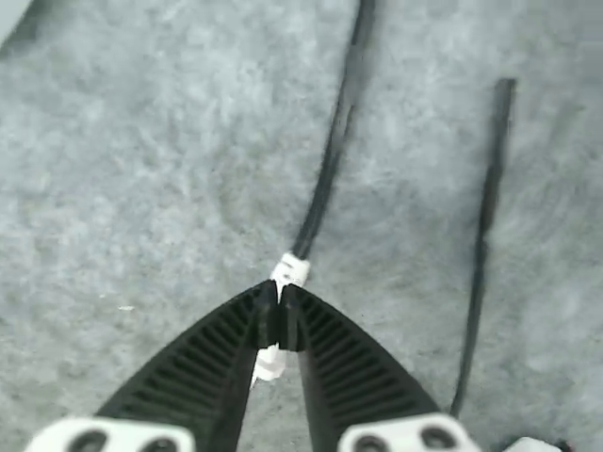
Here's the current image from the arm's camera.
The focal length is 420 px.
depth to the white plug at [288, 273] (cm): 14.2
distance from the white plug at [288, 273] to the point at [570, 424] (cm): 13.3
measured depth of the point at [570, 424] (cm): 17.2
